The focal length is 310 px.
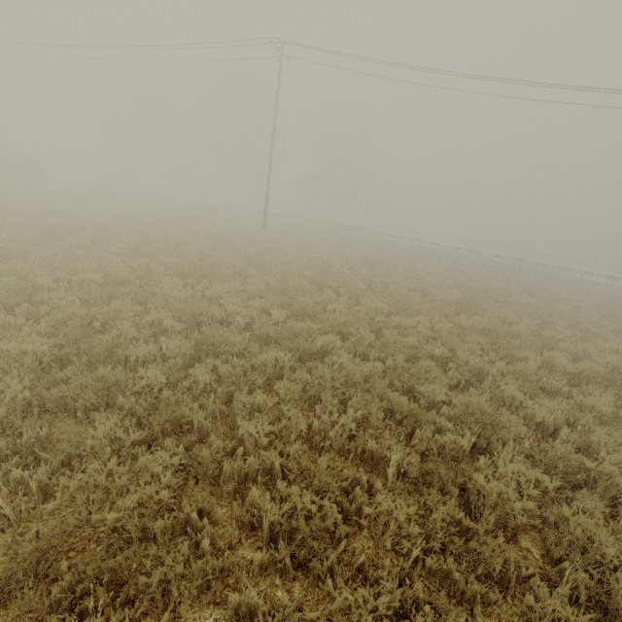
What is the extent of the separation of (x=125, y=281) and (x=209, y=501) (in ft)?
24.1

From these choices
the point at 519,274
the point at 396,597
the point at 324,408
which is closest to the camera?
the point at 396,597

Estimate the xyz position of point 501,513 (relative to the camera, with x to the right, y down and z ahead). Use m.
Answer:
(2.19, 2.32, 3.56)

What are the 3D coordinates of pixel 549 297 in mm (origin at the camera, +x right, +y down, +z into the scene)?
(11885, -654, 15492)

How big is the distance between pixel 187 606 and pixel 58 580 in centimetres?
110

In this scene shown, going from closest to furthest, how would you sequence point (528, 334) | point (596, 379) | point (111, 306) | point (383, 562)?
point (383, 562) → point (111, 306) → point (596, 379) → point (528, 334)

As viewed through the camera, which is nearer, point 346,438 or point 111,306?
point 346,438

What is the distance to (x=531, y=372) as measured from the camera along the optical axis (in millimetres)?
6961

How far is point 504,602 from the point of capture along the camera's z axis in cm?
299

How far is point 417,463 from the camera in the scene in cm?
416

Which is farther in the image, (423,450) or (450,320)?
(450,320)

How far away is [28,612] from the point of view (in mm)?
2295

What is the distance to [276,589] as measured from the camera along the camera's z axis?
2.80m

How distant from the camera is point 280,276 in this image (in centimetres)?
1172

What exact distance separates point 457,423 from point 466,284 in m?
12.4

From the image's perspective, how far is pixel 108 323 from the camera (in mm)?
6488

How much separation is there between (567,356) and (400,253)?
16.5m

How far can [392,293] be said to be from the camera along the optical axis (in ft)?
40.5

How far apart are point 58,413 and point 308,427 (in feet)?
11.4

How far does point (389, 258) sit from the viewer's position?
805 inches
